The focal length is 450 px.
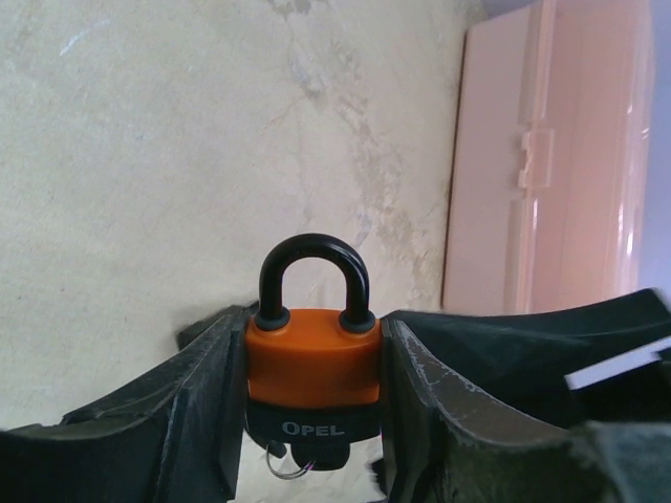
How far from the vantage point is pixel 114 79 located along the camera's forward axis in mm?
251

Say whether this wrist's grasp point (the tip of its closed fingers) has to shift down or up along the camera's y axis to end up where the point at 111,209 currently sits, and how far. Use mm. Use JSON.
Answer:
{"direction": "up", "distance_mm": 49}

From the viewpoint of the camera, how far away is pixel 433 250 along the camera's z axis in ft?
1.952

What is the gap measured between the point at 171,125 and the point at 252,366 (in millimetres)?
199

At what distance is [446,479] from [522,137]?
1.802 ft

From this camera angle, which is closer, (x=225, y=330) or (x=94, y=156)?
(x=225, y=330)

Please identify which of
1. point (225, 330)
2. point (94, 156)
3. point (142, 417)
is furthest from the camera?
point (94, 156)

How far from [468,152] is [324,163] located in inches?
10.83

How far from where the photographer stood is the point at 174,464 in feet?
0.244

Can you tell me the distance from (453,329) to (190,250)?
189 millimetres

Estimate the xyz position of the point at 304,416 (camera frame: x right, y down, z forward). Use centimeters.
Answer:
(-0.9, 5.1, 13.8)

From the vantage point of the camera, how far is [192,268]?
30.0cm

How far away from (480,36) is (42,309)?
0.602 metres

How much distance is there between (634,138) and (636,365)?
1.385 ft

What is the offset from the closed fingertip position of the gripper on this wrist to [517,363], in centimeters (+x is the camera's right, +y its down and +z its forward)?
(8.1, 2.0, 3.5)

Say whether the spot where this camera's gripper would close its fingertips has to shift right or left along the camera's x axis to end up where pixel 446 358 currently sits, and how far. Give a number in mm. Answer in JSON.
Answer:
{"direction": "right", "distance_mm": 52}

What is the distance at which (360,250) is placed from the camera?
458 millimetres

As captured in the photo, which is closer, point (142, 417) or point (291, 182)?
point (142, 417)

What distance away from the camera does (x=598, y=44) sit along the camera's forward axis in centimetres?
51.3

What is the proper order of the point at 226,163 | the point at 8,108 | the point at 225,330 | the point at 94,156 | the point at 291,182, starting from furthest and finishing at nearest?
the point at 291,182 → the point at 226,163 → the point at 94,156 → the point at 8,108 → the point at 225,330

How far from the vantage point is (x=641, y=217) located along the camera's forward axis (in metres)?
0.574

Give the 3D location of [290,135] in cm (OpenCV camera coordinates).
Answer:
(-3.6, -9.4, 36.5)

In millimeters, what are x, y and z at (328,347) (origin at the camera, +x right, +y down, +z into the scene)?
(-2, 28, 130)

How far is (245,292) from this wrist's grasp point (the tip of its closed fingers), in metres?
0.200

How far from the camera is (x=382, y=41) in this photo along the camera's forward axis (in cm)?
46.2

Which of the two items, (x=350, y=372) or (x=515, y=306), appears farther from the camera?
(x=515, y=306)

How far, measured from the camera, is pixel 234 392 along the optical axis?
11.6cm
